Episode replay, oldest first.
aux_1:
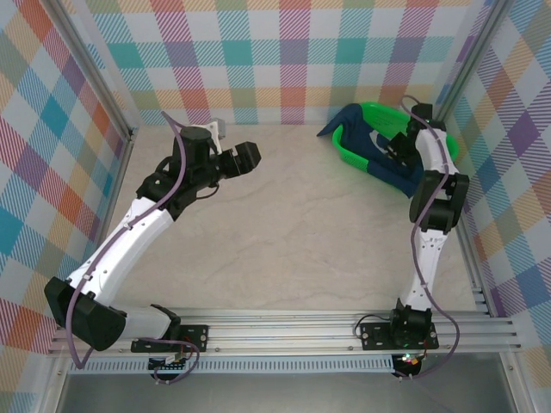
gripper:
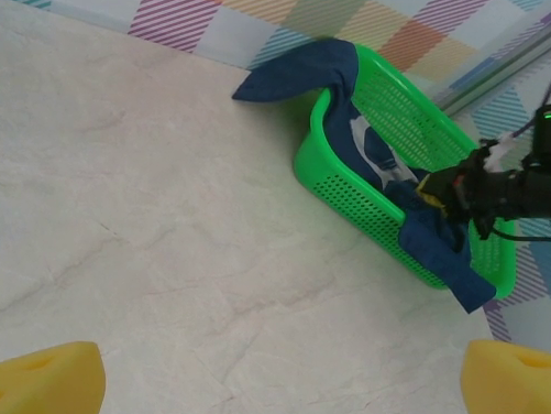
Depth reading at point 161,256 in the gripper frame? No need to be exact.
approx. 43 cm
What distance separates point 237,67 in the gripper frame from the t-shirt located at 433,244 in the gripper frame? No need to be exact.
approx. 36 cm
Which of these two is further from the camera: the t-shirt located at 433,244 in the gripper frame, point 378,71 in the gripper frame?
point 378,71 in the gripper frame
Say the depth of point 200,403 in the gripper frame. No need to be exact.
approx. 39 cm
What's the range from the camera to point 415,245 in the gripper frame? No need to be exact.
approx. 51 cm
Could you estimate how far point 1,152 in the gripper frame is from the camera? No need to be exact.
approx. 38 cm
